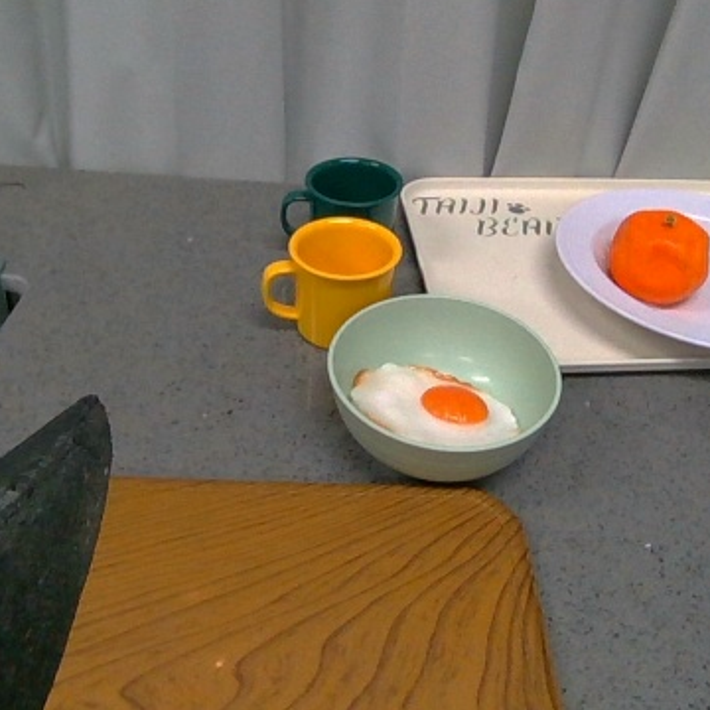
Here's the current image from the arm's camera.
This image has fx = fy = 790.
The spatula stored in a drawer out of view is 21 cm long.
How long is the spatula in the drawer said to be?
21 cm

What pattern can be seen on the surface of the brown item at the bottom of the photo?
Wavy wood grain

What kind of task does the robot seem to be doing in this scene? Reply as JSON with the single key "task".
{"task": "handling food and dishes on a tabletop"}

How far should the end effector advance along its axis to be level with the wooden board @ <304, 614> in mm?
roughly 164 mm

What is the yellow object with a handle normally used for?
It is normally used for drinking beverages.

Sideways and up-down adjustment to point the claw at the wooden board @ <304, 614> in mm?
left 35 mm and down 250 mm

